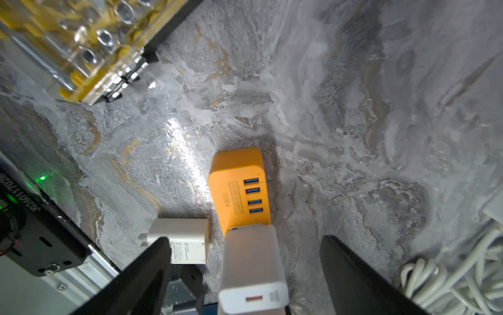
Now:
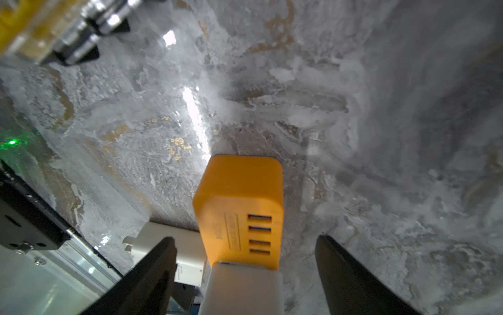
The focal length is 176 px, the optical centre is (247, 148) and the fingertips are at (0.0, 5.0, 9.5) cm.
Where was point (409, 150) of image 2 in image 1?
[318, 119]
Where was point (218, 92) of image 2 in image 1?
[194, 105]
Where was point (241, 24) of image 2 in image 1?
[200, 65]
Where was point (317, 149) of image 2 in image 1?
[264, 130]
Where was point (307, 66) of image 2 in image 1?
[242, 81]
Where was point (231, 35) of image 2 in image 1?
[196, 71]
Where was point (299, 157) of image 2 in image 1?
[254, 138]
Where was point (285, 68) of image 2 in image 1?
[230, 84]
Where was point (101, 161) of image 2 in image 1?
[119, 172]
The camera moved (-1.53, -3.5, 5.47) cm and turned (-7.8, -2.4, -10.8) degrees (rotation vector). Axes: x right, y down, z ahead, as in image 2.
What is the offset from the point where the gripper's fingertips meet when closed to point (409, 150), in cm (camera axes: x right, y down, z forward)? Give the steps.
Same point in image 1: (318, 119)
Lens distortion: small
Without the rotation = (318, 119) rotated by (7.8, 2.4, 10.8) degrees = (336, 108)
Disparity in x = 336 - 409 = -73 px
Pixels from centre = 336 - 247 = 89 px
Depth = (focal length × move right - pixels from centre × move ahead) / disparity = (176 × (-1.53) - 89 × 5.47) / (-73) = (-269.28 - 486.83) / (-73) = -756.11 / (-73) = 10.4 cm
Right of the camera = (x - centre x) × depth / focal length = (409 - 247) × 10.4 / 176 = 9.6 cm
Down from the camera = (y - centre y) × depth / focal length = (150 - 148) × 10.4 / 176 = 0.1 cm
From the fingertips = (right, down, depth) - fingertips = (9.6, 0.1, 10.4) - (0.0, 5.0, 9.5) = (9.6, -4.9, 0.9) cm
Would the fingertips close on that exact spot? no
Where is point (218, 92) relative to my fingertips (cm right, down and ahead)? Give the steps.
Same point in image 1: (194, 105)
Lens distortion: small, but non-square pixels can throw off triangulation
Depth ≈ 9.4 cm
Right of the camera ≈ -1.5 cm
Down from the camera ≈ -2.8 cm
From the fingertips = (right, down, depth) - fingertips = (-1.5, -2.8, 9.4) - (0.0, 5.0, 9.5) = (-1.5, -7.8, -0.1) cm
Would the fingertips close on that exact spot? no
